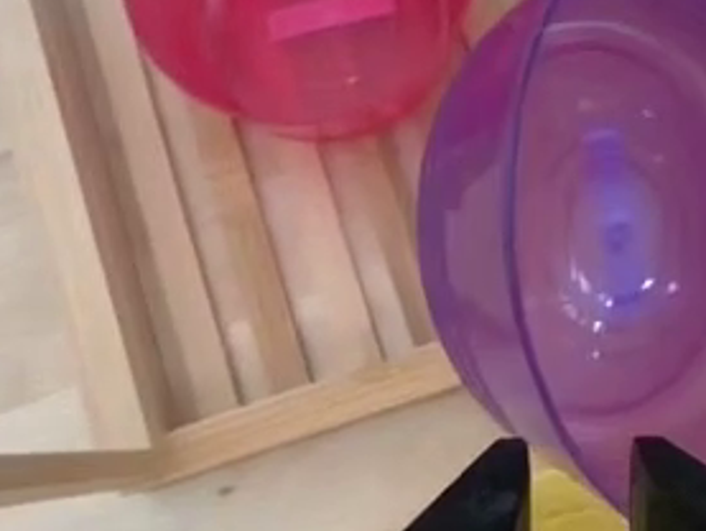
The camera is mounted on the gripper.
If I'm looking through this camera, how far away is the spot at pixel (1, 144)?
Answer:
I'd say 0.348 m.
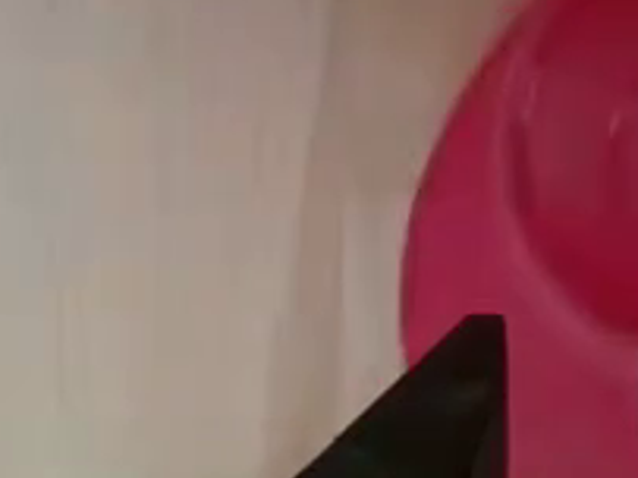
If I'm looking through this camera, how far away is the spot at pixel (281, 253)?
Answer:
I'd say 0.173 m.
